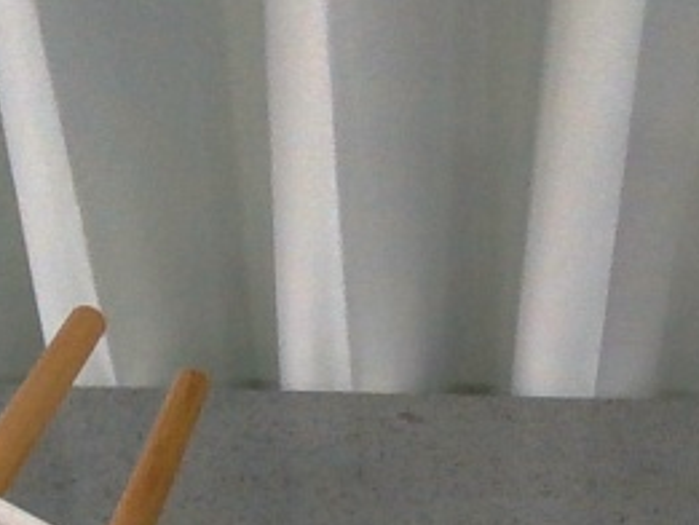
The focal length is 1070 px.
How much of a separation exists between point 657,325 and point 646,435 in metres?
0.068

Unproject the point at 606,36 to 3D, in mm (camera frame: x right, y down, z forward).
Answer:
(130, -113, 542)

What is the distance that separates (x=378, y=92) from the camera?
572 millimetres

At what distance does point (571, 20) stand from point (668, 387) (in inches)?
9.84

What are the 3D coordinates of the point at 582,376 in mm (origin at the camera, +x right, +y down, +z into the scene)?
(143, 70, 644)

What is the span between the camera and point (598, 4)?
0.541m

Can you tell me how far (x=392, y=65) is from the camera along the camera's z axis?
57.0 cm

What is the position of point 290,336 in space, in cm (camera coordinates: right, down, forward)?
(-3.5, 4.6, 66.2)

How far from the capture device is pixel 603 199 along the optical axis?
58.5 centimetres

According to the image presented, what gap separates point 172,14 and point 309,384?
22.9cm

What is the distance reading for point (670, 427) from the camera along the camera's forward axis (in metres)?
0.618

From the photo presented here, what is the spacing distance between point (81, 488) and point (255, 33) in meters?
0.259

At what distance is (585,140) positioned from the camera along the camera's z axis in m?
0.571

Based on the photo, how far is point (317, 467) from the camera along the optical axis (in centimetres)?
58.7

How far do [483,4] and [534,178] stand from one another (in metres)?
0.098

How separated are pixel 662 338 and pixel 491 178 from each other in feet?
0.491

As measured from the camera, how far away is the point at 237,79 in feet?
2.029

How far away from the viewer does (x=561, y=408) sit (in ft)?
2.098

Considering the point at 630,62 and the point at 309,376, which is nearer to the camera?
the point at 630,62
